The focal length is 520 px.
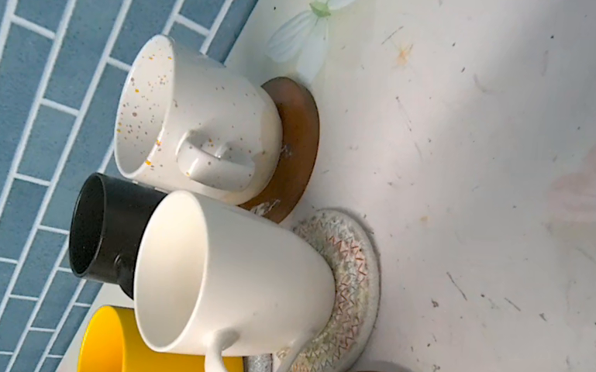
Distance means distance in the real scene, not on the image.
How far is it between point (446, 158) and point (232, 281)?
133mm

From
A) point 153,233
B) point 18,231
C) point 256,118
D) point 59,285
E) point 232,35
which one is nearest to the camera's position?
point 153,233

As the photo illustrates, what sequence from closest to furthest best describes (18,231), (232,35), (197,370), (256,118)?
(197,370)
(256,118)
(232,35)
(18,231)

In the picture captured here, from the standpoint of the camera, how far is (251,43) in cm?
49.8

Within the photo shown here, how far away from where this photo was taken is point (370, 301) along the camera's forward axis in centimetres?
29.9

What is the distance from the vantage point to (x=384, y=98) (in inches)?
13.63

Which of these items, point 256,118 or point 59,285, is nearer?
point 256,118

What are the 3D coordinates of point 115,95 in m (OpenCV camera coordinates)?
(-0.185, -0.079, 0.553)

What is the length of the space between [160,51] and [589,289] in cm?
30.2

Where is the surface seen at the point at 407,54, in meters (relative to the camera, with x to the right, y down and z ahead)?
(0.066, -0.071, 0.342)

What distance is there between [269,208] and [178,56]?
11.6cm

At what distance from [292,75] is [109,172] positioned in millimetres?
279

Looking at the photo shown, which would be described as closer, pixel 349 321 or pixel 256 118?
pixel 349 321

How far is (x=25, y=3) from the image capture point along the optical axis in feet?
1.56

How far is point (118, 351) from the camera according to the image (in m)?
0.37

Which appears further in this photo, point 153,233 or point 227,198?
point 227,198

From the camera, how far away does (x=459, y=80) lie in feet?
1.00

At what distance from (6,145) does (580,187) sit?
52.0cm

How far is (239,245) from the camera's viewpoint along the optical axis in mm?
267

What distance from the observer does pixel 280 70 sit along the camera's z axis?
1.472ft

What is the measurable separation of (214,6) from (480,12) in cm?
29.6

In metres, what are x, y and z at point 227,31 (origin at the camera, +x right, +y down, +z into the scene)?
(-0.070, -0.136, 0.554)

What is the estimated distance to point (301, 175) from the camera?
1.259 ft
